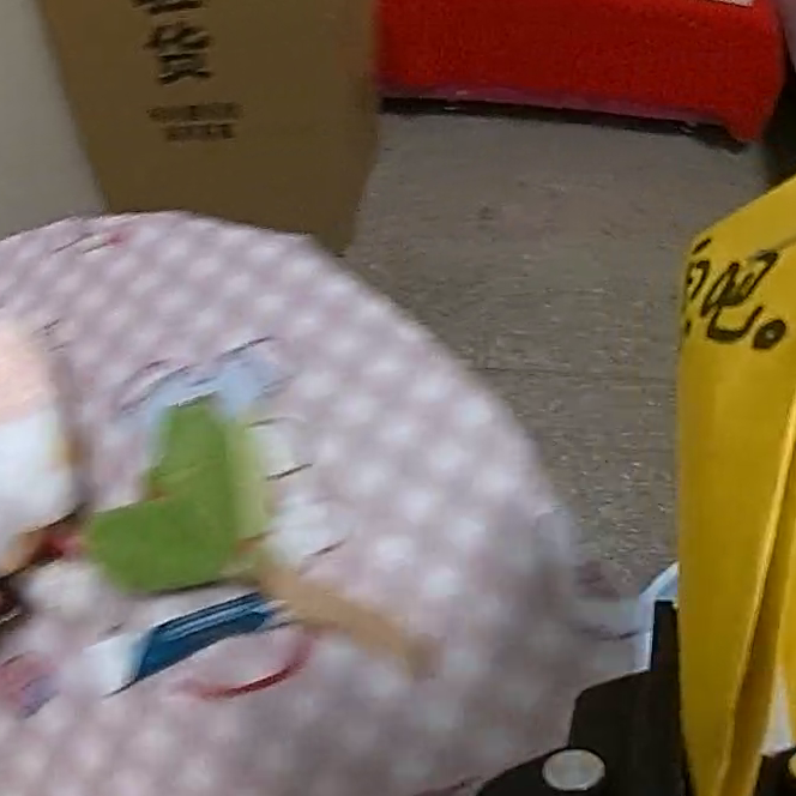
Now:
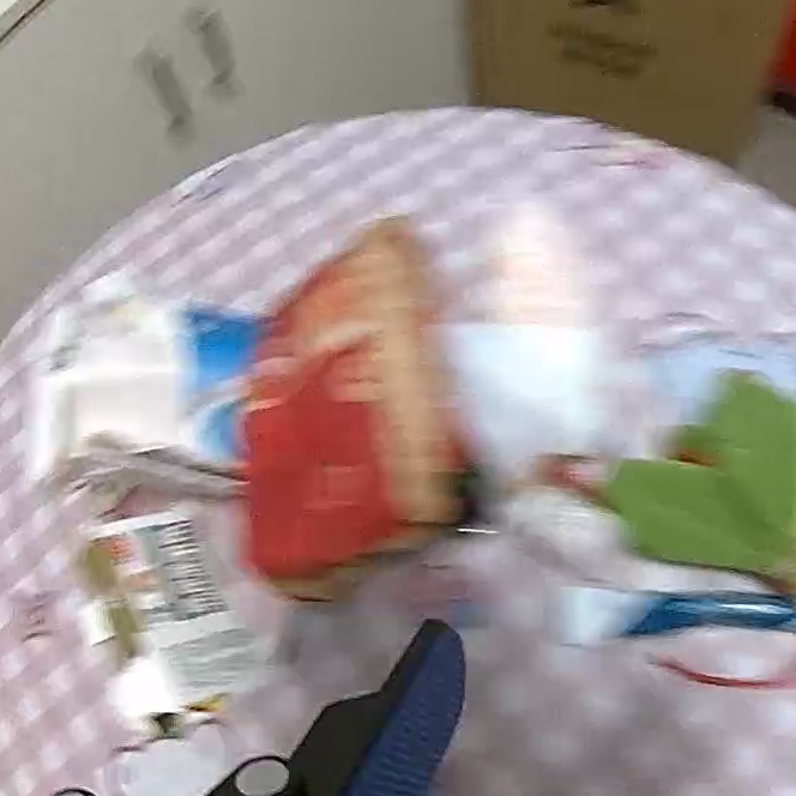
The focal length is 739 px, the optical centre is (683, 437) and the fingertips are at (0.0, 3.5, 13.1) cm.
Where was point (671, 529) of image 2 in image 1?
[148, 563]
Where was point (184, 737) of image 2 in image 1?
out of view
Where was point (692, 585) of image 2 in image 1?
[188, 608]
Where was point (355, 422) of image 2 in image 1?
out of view
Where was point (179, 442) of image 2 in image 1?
out of view
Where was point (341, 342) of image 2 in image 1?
out of view
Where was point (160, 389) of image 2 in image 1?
out of view
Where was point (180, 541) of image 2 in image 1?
out of view
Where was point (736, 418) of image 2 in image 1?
[178, 446]
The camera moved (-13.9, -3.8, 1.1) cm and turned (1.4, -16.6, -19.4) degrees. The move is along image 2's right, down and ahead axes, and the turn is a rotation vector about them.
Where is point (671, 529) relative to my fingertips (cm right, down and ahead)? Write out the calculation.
In image 1: (148, 563)
Lens distortion: too large to triangulate
Depth by eye ≈ 26.6 cm
Right of the camera = (x − centre x) × depth ÷ focal length = (671 − 683) × 26.6 ÷ 739 = -0.4 cm
Down from the camera = (y − centre y) × depth ÷ focal length = (529 − 437) × 26.6 ÷ 739 = 3.3 cm
From the fingertips = (right, down, depth) − fingertips = (-0.4, 3.3, 26.6) − (0.0, 3.5, 13.1) = (-0.4, -0.2, 13.5) cm
If I closed now, would that point be between the fingertips? no
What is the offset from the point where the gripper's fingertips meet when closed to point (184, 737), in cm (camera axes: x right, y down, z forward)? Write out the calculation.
In image 1: out of view, so can't triangulate
Depth by eye ≈ 22.4 cm
Right of the camera ≈ -19.7 cm
Down from the camera ≈ 11.9 cm
From the fingertips = (right, down, depth) − fingertips = (-19.7, 11.9, 22.4) − (0.0, 3.5, 13.1) = (-19.7, 8.4, 9.3) cm
If I closed now, would that point be between the fingertips? no
